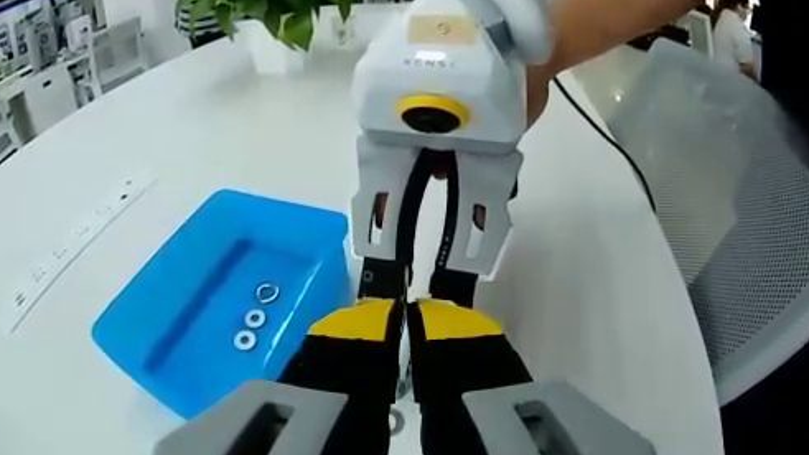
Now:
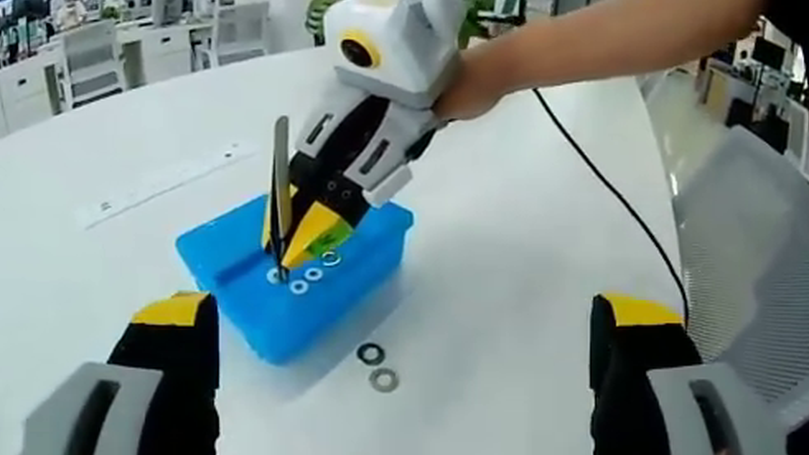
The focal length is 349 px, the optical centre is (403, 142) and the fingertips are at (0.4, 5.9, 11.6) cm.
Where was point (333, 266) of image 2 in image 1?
[272, 301]
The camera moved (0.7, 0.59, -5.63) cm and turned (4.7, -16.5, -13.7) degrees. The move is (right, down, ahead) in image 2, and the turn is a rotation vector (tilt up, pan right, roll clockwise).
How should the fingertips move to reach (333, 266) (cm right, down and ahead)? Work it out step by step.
Match in image 1: (272, 301)
Lens distortion: too large to triangulate
Estimated depth ≈ 29.0 cm
Right of the camera ≈ -6.1 cm
Down from the camera ≈ 10.9 cm
From the fingertips = (right, down, depth) - fingertips = (-6.1, 10.9, 29.0) - (0.4, 5.9, 11.6) = (-6.5, 5.0, 17.4) cm
Would the fingertips close on that exact spot? no
